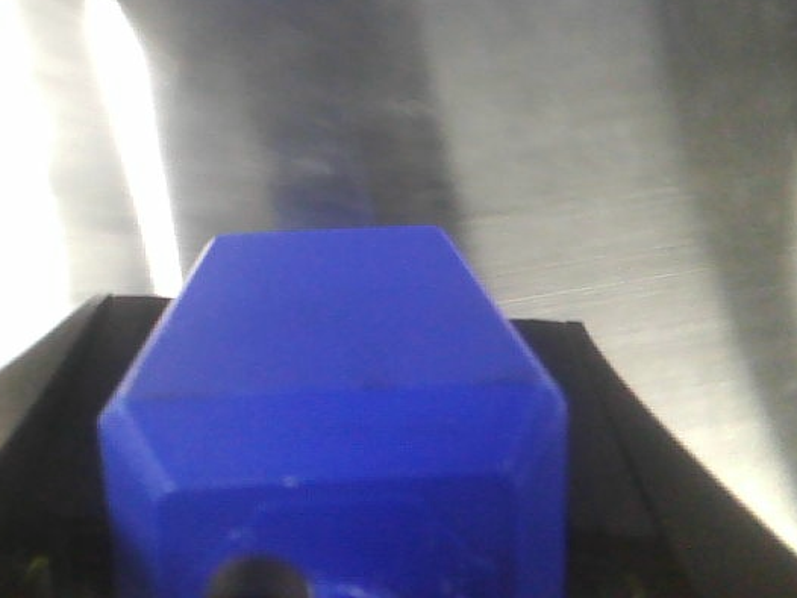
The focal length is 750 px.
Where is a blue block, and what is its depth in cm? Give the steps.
Location: (334, 412)
Endpoints: (103, 412), (564, 412)
Apparent size = 564 - 103 = 461 px
True size ≈ 4.3 cm
Depth = focal length · true size / apparent size = 750 · 4.3 / 461 = 7.0 cm
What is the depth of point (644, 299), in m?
0.238
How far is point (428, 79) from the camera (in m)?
0.239
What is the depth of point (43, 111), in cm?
23.7
